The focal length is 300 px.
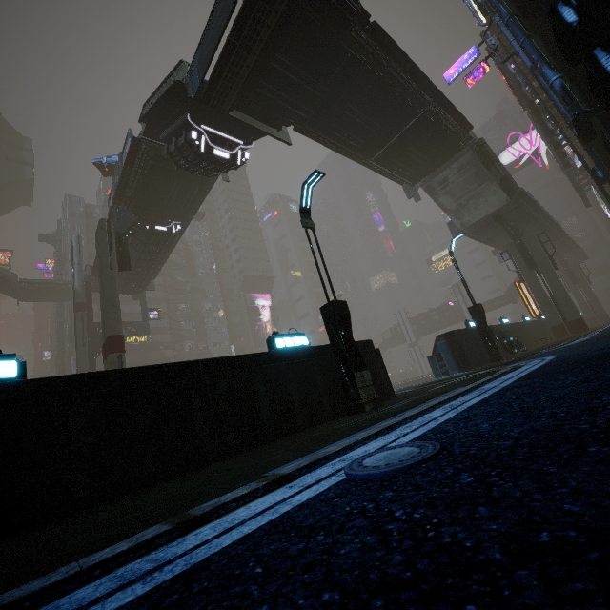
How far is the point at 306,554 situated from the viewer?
124cm

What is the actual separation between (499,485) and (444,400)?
4096 millimetres

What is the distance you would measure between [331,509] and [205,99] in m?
15.5

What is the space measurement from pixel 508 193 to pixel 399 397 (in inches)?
919

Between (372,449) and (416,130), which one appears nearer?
(372,449)

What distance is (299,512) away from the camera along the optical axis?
1759 millimetres

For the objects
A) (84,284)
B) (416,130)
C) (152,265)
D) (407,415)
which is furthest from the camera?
(84,284)

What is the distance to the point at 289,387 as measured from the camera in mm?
7258

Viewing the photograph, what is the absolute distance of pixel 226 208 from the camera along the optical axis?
79.9 metres

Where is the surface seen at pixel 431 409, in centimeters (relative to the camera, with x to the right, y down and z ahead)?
(195, 161, 471)

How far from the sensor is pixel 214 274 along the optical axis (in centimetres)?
7331

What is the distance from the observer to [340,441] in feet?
12.9

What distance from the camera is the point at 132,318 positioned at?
180 ft

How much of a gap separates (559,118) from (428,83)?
59.1 ft

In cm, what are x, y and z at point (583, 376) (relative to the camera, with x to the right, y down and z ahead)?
(330, 84, 361)

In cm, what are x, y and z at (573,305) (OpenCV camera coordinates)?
(2159, 4, 2455)

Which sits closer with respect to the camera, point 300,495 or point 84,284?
point 300,495

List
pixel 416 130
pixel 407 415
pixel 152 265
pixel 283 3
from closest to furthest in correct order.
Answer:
pixel 407 415 → pixel 283 3 → pixel 416 130 → pixel 152 265

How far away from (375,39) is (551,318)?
24774 millimetres

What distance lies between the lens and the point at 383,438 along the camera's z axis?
129 inches

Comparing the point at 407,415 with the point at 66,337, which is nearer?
the point at 407,415

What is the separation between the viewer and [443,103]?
18.2 m

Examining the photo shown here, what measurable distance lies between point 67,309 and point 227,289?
32.2 m
